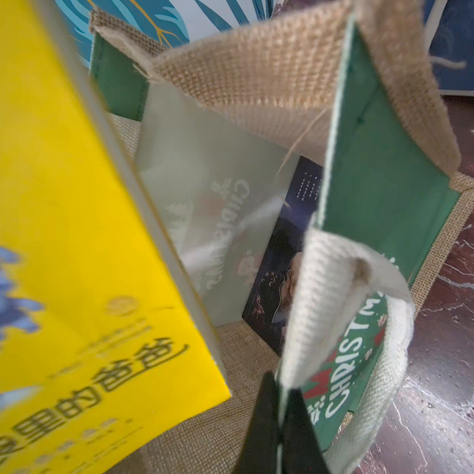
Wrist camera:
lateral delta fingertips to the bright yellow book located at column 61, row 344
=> left: 2.5 in
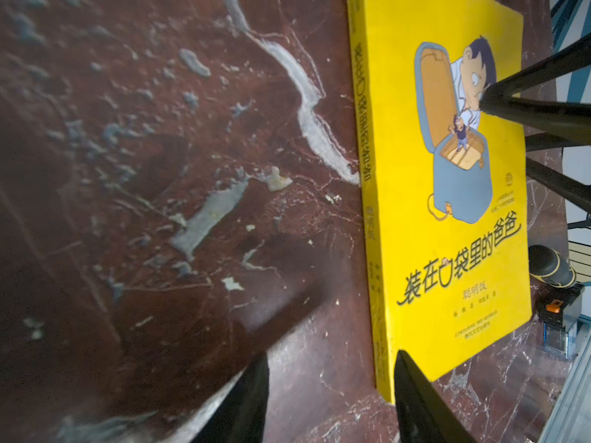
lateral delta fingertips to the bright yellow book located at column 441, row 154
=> right: 2.5 in
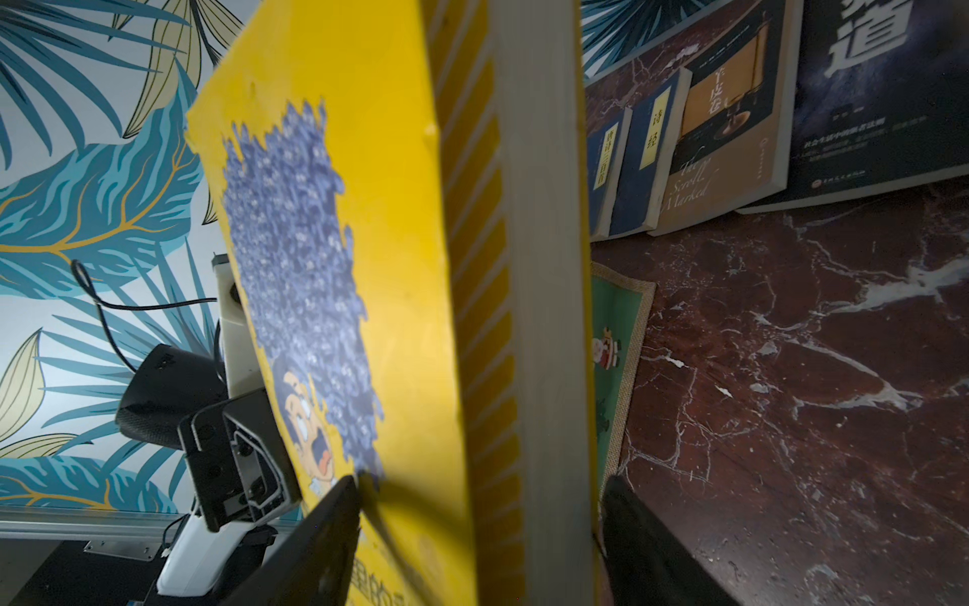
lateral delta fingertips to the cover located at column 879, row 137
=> right: 11.1 in
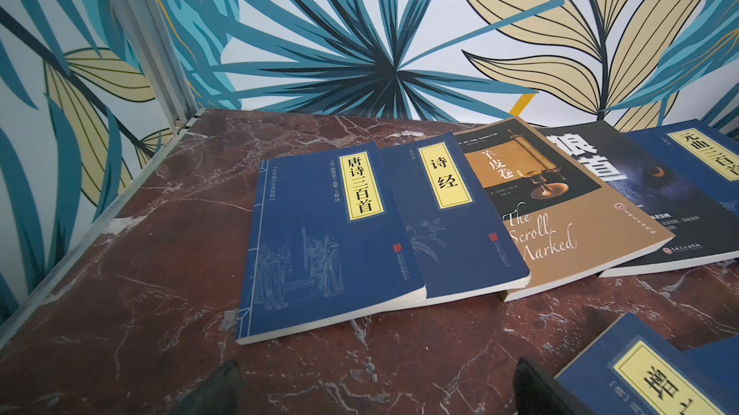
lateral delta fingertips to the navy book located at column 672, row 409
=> right: 6.8 in
